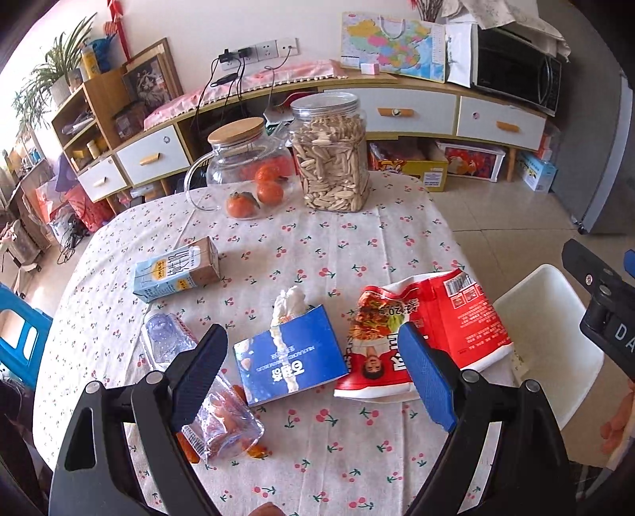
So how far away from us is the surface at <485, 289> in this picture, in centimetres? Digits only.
56.0
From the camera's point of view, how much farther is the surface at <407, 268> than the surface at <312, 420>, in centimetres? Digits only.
8.4
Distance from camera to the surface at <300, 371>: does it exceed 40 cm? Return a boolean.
false
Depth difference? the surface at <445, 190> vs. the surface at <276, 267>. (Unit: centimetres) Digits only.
55.0
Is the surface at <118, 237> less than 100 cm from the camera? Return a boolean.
true
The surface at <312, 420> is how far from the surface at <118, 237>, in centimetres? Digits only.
50.9
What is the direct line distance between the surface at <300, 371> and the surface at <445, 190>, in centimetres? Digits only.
93.5
